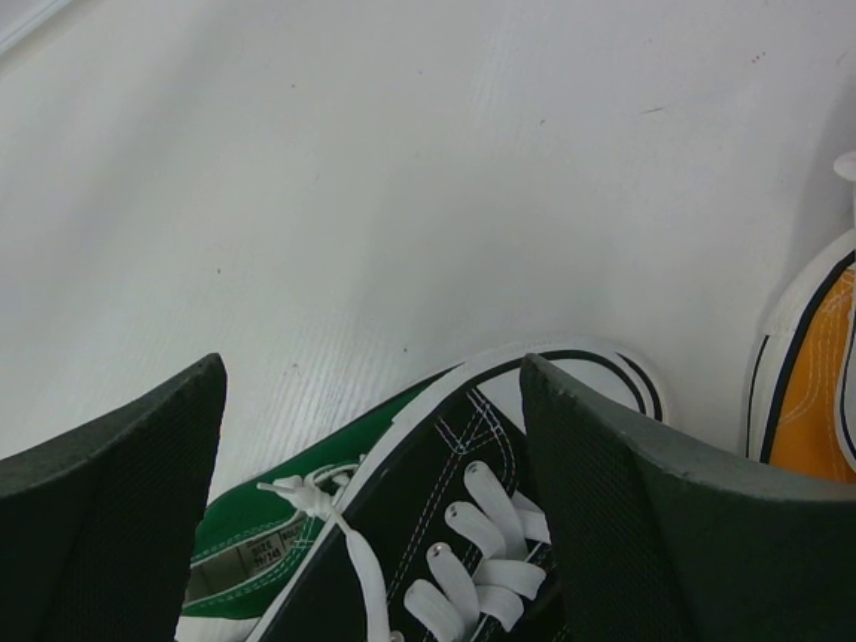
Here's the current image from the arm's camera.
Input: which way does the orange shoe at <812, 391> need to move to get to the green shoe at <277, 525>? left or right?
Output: left
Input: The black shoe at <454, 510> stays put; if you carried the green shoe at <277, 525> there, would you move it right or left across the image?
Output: right
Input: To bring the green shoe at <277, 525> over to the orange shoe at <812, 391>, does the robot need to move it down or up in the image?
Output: up
